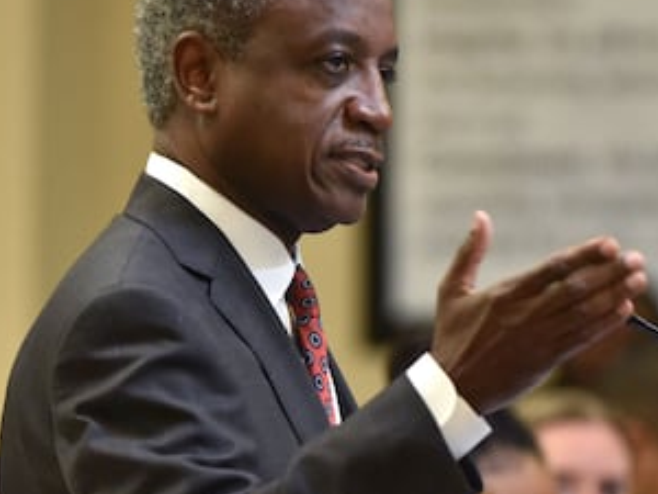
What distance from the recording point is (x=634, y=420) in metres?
9.84

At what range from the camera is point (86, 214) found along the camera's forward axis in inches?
491

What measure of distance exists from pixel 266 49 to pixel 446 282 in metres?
0.61

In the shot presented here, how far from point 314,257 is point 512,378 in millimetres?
8951

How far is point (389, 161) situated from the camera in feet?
40.7

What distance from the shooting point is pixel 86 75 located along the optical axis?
1247 centimetres

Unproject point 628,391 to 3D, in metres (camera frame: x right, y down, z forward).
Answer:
(0.65, 0.32, 9.97)

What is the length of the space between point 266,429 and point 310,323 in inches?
17.7

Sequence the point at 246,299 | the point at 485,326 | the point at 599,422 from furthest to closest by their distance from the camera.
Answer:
the point at 599,422, the point at 246,299, the point at 485,326

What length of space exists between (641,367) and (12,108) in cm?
235

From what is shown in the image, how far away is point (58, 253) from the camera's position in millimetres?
12087

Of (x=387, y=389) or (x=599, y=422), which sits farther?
(x=599, y=422)

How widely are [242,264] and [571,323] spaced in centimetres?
79

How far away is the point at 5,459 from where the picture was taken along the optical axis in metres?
4.14

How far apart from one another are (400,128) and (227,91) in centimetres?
832

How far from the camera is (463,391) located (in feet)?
11.5

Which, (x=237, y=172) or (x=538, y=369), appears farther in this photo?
(x=237, y=172)

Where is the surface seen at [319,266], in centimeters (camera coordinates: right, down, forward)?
(-3, 5, 1240)

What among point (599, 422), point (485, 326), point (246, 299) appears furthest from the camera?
point (599, 422)

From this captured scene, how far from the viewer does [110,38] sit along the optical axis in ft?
41.2

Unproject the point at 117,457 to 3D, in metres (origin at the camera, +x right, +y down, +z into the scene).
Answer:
(-0.17, 0.17, 3.63)

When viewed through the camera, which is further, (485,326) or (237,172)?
(237,172)

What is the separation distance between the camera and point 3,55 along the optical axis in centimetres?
1172
